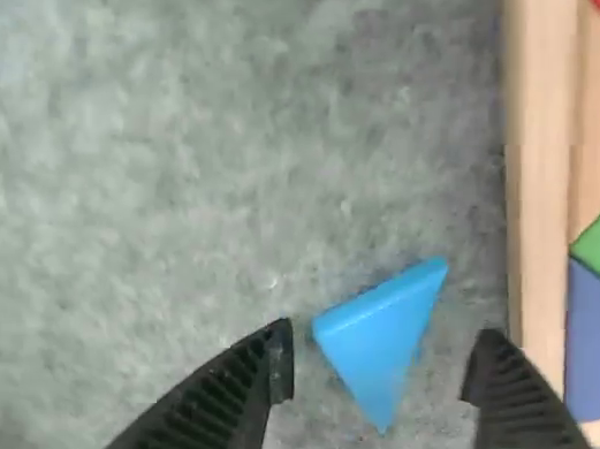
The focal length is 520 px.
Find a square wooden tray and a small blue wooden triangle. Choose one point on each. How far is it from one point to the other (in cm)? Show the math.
Square wooden tray: pixel (536, 152), depth ≈ 10.4 cm
Small blue wooden triangle: pixel (377, 350), depth ≈ 12.1 cm
Offset across the image ≈ 5.2 cm
Depth offset = 12.1 - 10.4 = 1.7 cm
Straight-line distance = √(offset across the image² + depth offset²) = √(5.2² + 1.7²) = 5.5 cm
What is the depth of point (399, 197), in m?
0.114
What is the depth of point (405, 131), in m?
0.108
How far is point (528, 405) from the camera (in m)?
0.096
